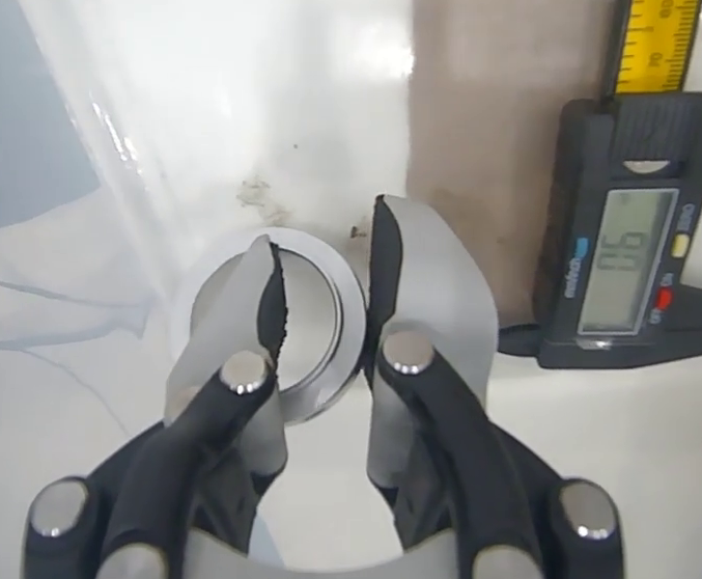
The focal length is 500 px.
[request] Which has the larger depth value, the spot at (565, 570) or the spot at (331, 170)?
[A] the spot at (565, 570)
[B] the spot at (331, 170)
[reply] B
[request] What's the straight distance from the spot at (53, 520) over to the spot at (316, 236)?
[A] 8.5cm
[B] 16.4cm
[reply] A
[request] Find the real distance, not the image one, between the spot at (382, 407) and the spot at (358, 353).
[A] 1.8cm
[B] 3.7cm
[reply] B
